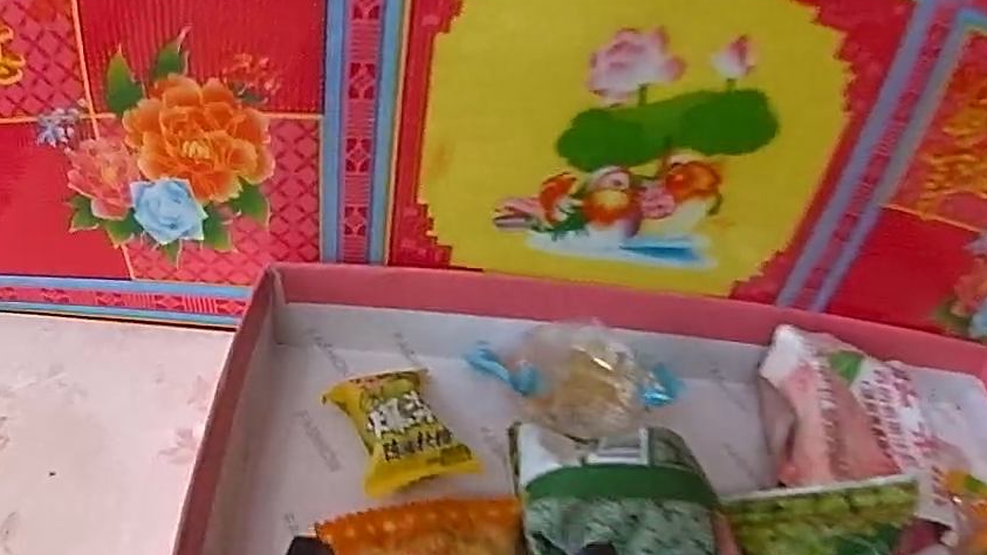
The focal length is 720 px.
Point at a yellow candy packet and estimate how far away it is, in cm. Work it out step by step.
Pixel: (408, 444)
Opposite edges: (375, 373), (424, 479)
Apparent size = sqrt((424 - 375)^2 + (479 - 373)^2) = 117 px
Physical size ≈ 3.3 cm
Depth = focal length * physical size / apparent size = 720 * 3.3 / 117 = 20.3 cm
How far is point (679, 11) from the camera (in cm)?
15.0
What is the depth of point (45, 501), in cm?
17.9
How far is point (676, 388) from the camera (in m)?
0.231
